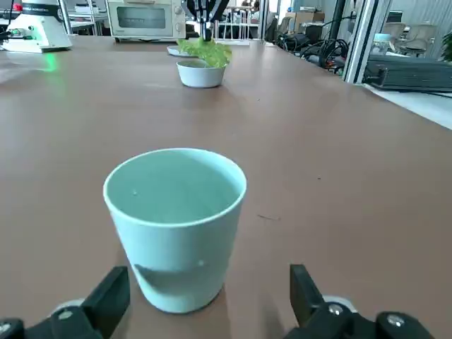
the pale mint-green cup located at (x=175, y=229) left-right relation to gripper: Left
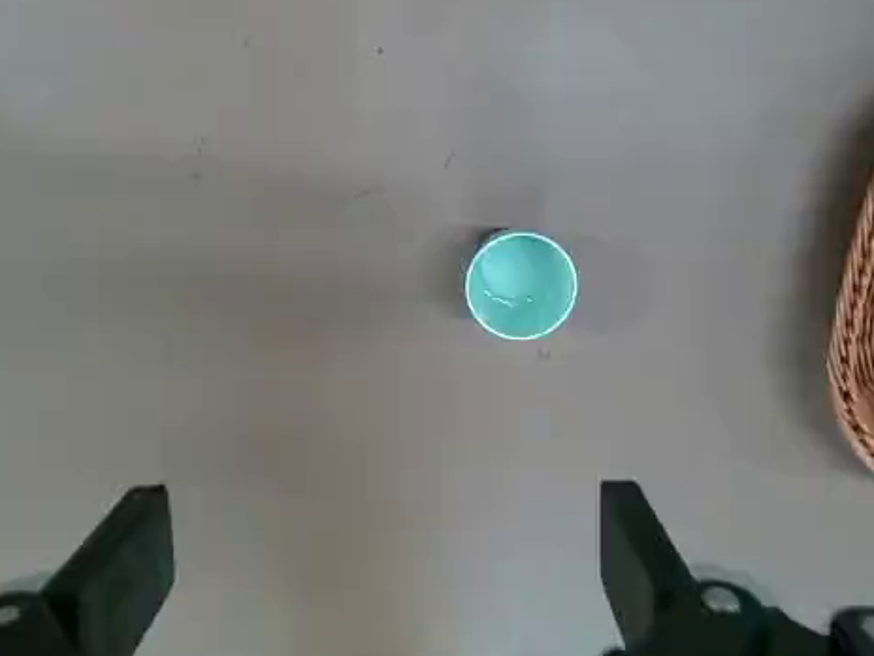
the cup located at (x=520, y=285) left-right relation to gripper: Right
